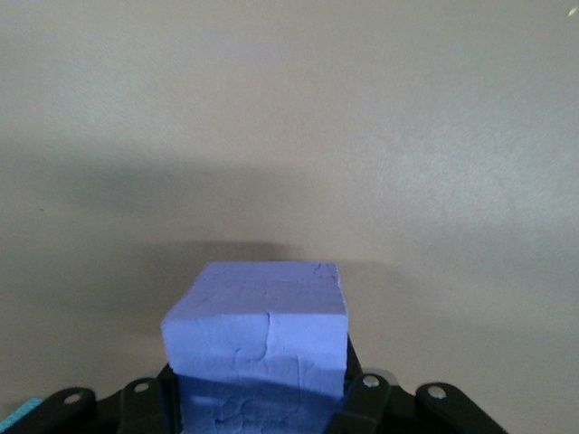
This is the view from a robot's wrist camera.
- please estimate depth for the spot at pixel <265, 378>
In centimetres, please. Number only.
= 10.9
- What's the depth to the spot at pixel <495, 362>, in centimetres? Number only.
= 22.1
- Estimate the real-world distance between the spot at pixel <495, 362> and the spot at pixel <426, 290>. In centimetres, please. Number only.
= 6.5
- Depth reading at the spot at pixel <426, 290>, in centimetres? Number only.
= 21.8
